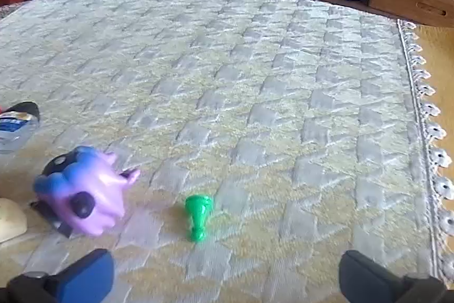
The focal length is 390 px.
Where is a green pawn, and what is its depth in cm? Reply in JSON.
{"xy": [197, 217], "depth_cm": 21.6}
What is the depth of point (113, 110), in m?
0.30
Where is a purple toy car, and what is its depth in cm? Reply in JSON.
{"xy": [84, 196], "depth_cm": 17.9}
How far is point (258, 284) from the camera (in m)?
0.20
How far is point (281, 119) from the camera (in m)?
0.30
